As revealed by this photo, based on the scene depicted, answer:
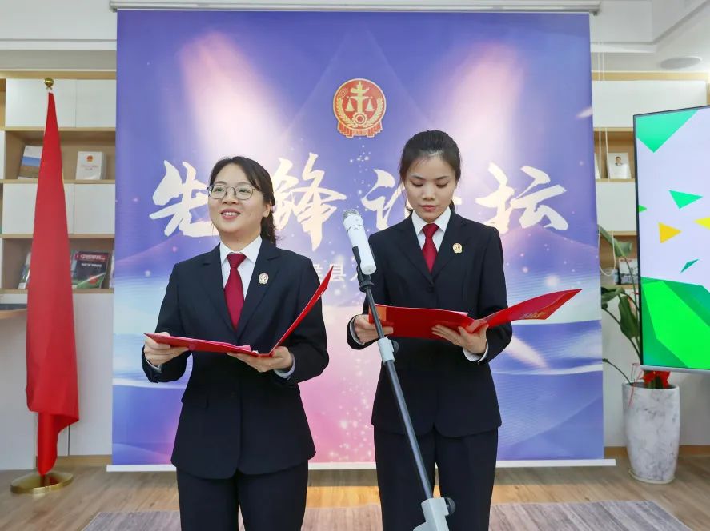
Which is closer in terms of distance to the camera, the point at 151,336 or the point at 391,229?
the point at 151,336

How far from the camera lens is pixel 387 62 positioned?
3049 mm

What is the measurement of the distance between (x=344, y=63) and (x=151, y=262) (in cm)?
145

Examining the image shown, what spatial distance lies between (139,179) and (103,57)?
100cm

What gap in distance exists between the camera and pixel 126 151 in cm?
301

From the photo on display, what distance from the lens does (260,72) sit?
9.97 ft

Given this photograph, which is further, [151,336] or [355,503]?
[355,503]

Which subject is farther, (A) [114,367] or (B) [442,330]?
(A) [114,367]

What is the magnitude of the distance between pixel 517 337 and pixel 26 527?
255 centimetres

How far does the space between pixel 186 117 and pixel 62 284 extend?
114 centimetres

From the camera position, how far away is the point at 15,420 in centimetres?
347

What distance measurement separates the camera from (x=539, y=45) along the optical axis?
305 cm

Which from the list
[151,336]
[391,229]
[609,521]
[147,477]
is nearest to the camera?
[151,336]

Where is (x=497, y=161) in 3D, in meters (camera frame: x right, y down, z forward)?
(0.75, -0.55, 3.06)

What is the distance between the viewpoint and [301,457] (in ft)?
4.28

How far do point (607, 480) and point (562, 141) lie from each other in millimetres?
1882

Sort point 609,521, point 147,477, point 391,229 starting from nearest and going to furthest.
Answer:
point 391,229
point 609,521
point 147,477

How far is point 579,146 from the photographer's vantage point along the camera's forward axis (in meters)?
3.07

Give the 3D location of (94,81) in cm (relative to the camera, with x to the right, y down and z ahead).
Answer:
(-167, -118, 373)

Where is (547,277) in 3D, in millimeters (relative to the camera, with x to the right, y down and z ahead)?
(1019, 66, 3072)

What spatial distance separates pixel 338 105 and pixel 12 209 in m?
2.19

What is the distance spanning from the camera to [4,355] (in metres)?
3.48

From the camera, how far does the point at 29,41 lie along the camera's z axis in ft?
11.0
